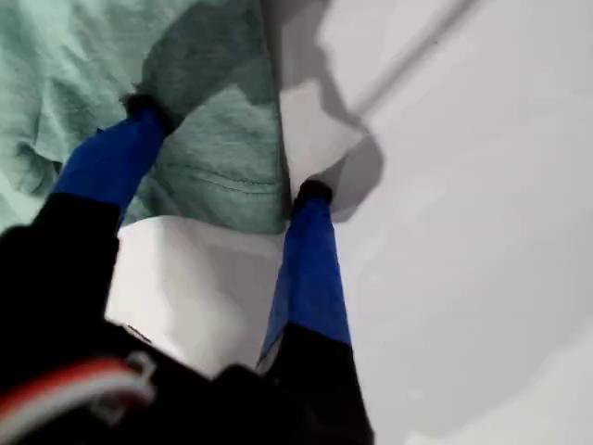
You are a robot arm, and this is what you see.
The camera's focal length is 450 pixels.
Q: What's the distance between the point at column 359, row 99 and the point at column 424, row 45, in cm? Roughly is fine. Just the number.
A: 3
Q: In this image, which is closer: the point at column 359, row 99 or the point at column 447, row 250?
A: point at column 359, row 99
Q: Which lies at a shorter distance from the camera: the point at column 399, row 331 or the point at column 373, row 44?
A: point at column 373, row 44
